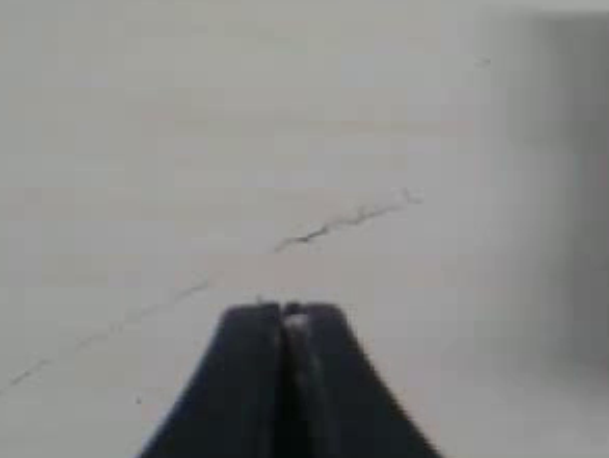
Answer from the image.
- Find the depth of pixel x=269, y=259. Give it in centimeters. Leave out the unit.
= 38.0
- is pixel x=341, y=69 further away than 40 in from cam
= no
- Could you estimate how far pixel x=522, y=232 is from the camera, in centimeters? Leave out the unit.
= 39.5
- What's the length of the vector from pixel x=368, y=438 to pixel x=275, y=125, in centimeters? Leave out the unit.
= 35.7
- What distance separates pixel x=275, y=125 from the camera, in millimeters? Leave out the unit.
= 440
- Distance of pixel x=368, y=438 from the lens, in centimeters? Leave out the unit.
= 8.8
